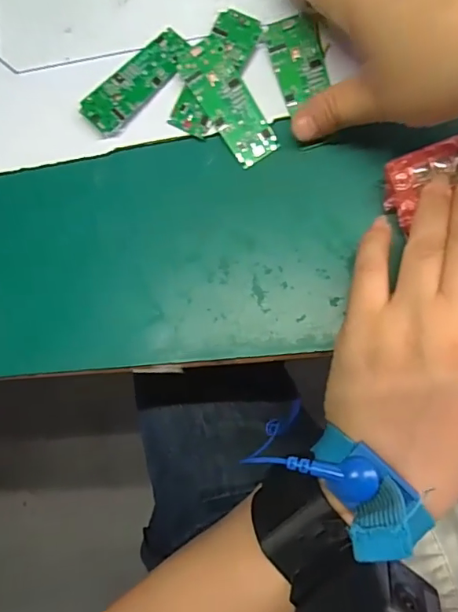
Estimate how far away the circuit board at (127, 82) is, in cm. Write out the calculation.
Opposite edges: (92, 124), (181, 36)
Physical size: about 7.3 cm
Apparent size = sqrt((181 - 92)^2 + (124 - 36)^2) = 125 px
Focal length: about 500 px
Depth = focal length * physical size / apparent size = 500 * 7.3 / 125 = 29.2 cm
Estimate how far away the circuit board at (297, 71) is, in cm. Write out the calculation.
Opposite edges: (268, 24), (295, 112)
Physical size: about 5.1 cm
Apparent size = sqrt((295 - 268)^2 + (112 - 24)^2) = 92 px
Depth = focal length * physical size / apparent size = 500 * 5.1 / 92 = 27.7 cm
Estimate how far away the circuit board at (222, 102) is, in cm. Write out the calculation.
Opposite edges: (191, 47), (265, 157)
Physical size: about 7.5 cm
Apparent size = sqrt((265 - 191)^2 + (157 - 47)^2) = 133 px
Depth = focal length * physical size / apparent size = 500 * 7.5 / 133 = 28.2 cm
